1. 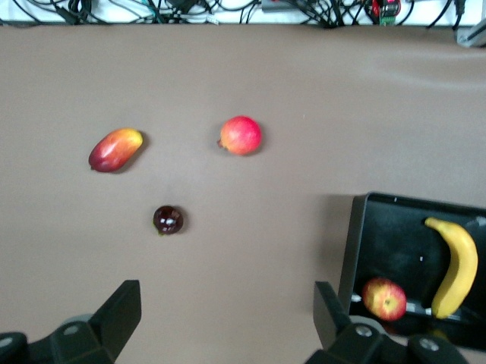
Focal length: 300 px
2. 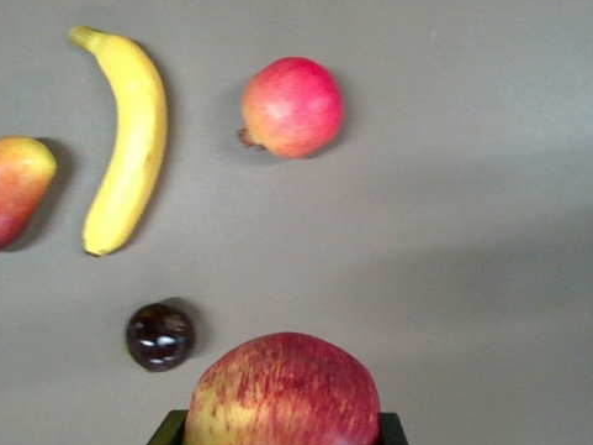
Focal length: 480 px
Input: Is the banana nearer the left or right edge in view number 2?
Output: left
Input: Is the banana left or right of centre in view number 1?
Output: right
